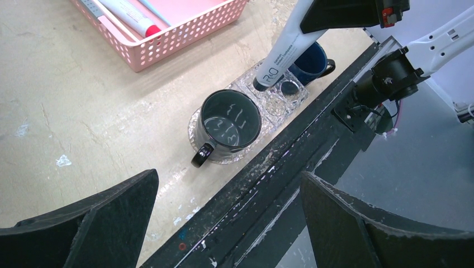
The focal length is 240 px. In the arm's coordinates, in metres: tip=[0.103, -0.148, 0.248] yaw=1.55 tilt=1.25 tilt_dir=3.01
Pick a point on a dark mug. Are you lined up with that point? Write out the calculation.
Dark mug: at (229, 120)
Where the gripper would land if lowered straight down: (183, 210)
Gap right in the picture ~ 0.063 m
Gap up in the picture ~ 0.150 m
Picture right, in the arm's axes = (cos(yaw), sin(yaw)) = (cos(1.55), sin(1.55)) = (0.021, 1.000)
Picture up, in the arm's axes = (-sin(yaw), cos(yaw)) = (-1.000, 0.021)
Move = gap right * picture right + gap up * picture up = 0.063 * (0.021, 1.000) + 0.150 * (-1.000, 0.021) = (-0.149, 0.066) m
Goal = tip + move = (0.103, -0.148) + (-0.149, 0.066) = (-0.046, -0.082) m
Distance to move = sqrt((-0.149)**2 + 0.066**2) = 0.163 m
Lined up (within 0.02 m)? 0.163 >= 0.02, so no
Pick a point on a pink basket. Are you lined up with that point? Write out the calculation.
Pink basket: at (203, 15)
Where the gripper would land if lowered straight down: (183, 210)
Gap right in the picture ~ -0.005 m, ignoring height (the point only appears right of the landing spot because of the viewpoint)
Gap up in the picture ~ 0.305 m
Picture right, in the arm's axes = (cos(yaw), sin(yaw)) = (cos(1.55), sin(1.55)) = (0.021, 1.000)
Picture up, in the arm's axes = (-sin(yaw), cos(yaw)) = (-1.000, 0.021)
Move = gap right * picture right + gap up * picture up = -0.005 * (0.021, 1.000) + 0.305 * (-1.000, 0.021) = (-0.305, 0.001) m
Goal = tip + move = (0.103, -0.148) + (-0.305, 0.001) = (-0.202, -0.147) m
Distance to move = sqrt((-0.305)**2 + 0.001**2) = 0.305 m
Lined up (within 0.02 m)? 0.305 >= 0.02, so no
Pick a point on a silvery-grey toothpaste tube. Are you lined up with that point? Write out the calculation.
Silvery-grey toothpaste tube: at (295, 41)
Where the gripper would land if lowered straight down: (183, 210)
Gap right in the picture ~ 0.091 m
Gap up in the picture ~ 0.176 m
Picture right, in the arm's axes = (cos(yaw), sin(yaw)) = (cos(1.55), sin(1.55)) = (0.021, 1.000)
Picture up, in the arm's axes = (-sin(yaw), cos(yaw)) = (-1.000, 0.021)
Move = gap right * picture right + gap up * picture up = 0.091 * (0.021, 1.000) + 0.176 * (-1.000, 0.021) = (-0.174, 0.095) m
Goal = tip + move = (0.103, -0.148) + (-0.174, 0.095) = (-0.071, -0.053) m
Distance to move = sqrt((-0.174)**2 + 0.095**2) = 0.198 m
Lined up (within 0.02 m)? 0.198 >= 0.02, so no
